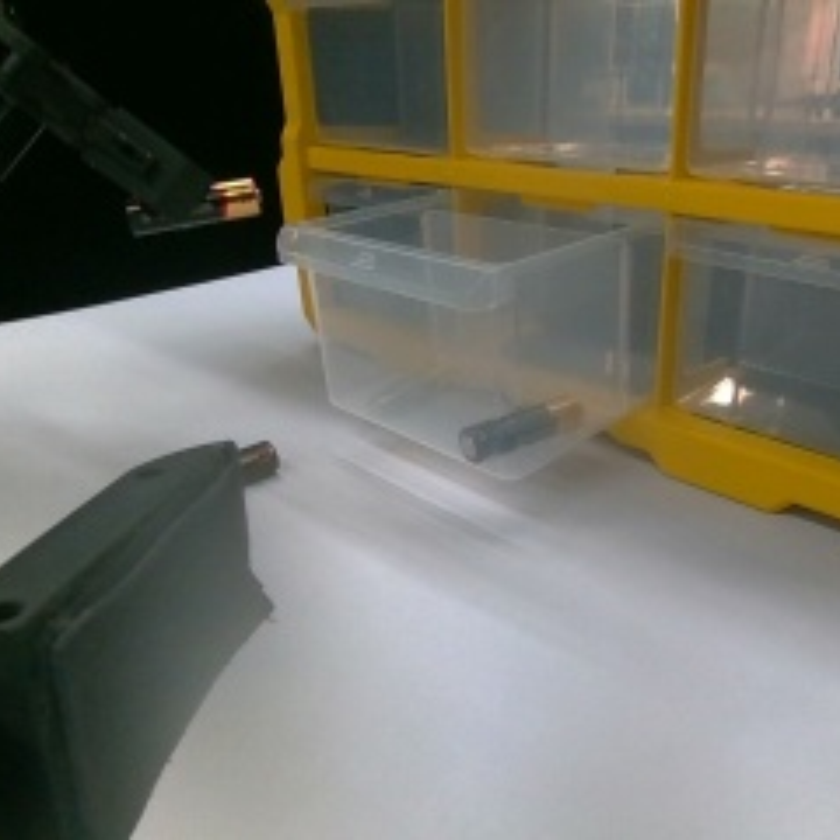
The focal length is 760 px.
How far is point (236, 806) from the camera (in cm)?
17.8
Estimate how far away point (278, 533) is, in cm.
28.3
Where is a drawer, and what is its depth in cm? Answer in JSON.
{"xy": [470, 323], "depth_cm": 25.4}
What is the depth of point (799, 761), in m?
0.187
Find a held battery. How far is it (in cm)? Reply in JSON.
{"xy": [225, 197], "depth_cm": 29.8}
